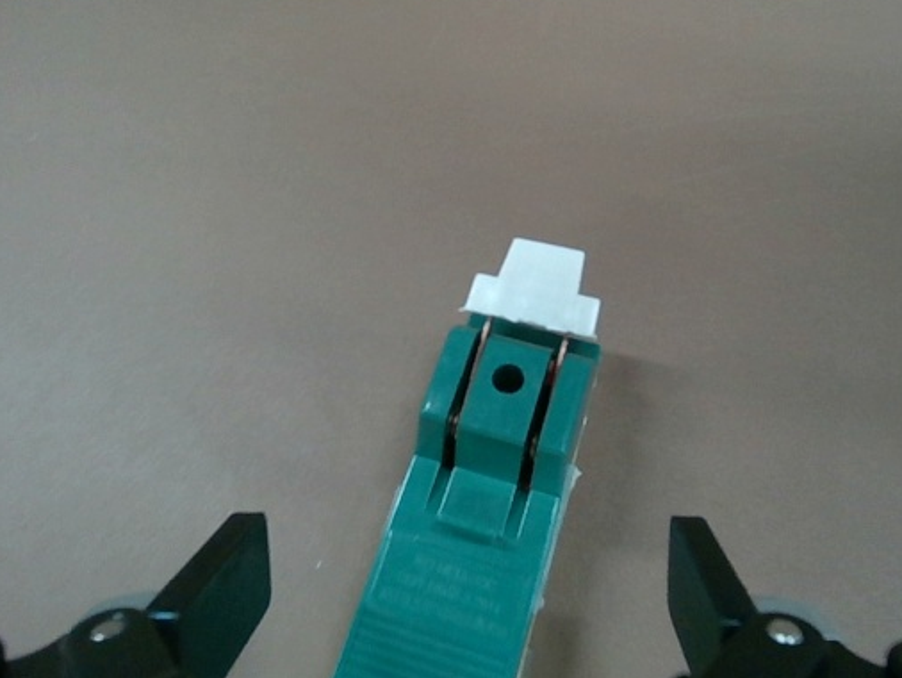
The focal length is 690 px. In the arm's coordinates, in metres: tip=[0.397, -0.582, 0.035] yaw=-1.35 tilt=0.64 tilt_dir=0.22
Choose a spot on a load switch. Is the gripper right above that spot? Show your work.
Load switch: at (480, 557)
Spot straight below the gripper: (473, 570)
Error right in the image ≈ 0.002 m
Error up in the image ≈ 0.003 m
Image right, in the arm's axes = (cos(yaw), sin(yaw)) = (cos(-1.35), sin(-1.35)) = (0.219, -0.976)
Image up, in the arm's axes = (-sin(yaw), cos(yaw)) = (0.976, 0.219)
Move = error right × image right + error up × image up = 0.002 × (0.219, -0.976) + 0.003 × (0.976, 0.219) = (0.003, -0.001) m
Goal = tip + move = (0.397, -0.582) + (0.003, -0.001) = (0.400, -0.583) m
Length of the move = √(0.003² + (-0.001)²) = 0.003 m
Lined up (within 0.02 m)? 0.003 < 0.02, so yes
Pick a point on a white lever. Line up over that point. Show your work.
White lever: at (533, 286)
Spot straight below the gripper: (473, 570)
Error right in the image ≈ 0.018 m
Error up in the image ≈ 0.075 m
Image right, in the arm's axes = (cos(yaw), sin(yaw)) = (cos(-1.35), sin(-1.35)) = (0.219, -0.976)
Image up, in the arm's axes = (-sin(yaw), cos(yaw)) = (0.976, 0.219)
Move = error right × image right + error up × image up = 0.018 × (0.219, -0.976) + 0.075 × (0.976, 0.219) = (0.077, -0.001) m
Goal = tip + move = (0.397, -0.582) + (0.077, -0.001) = (0.474, -0.583) m
Length of the move = √(0.077² + (-0.001)²) = 0.077 m
Lined up already (within 0.02 m)? 0.077 ≥ 0.02, so no
